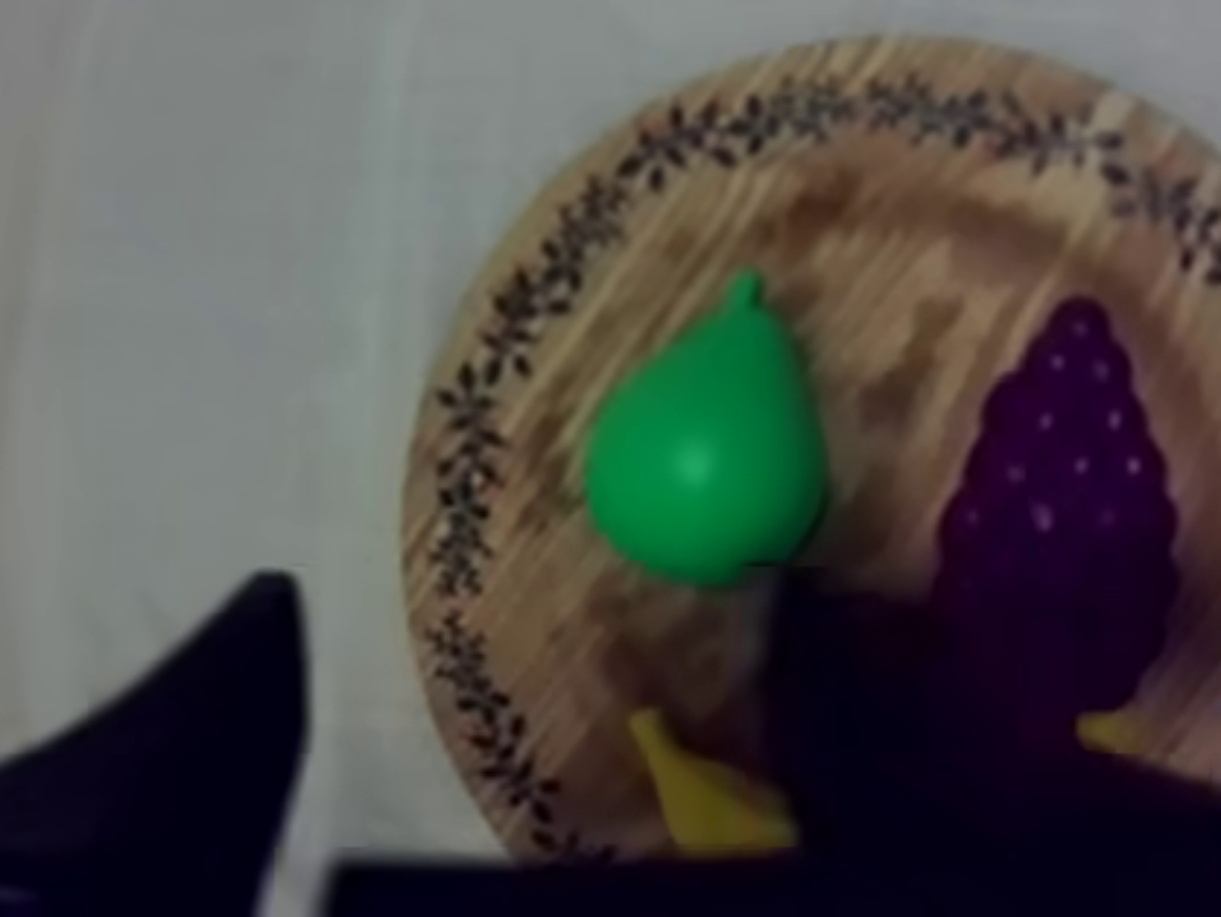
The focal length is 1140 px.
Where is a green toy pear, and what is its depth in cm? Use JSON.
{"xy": [708, 457], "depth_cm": 30.3}
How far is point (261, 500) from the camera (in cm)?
44.6
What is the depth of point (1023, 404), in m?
0.285
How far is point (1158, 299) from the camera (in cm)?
29.5
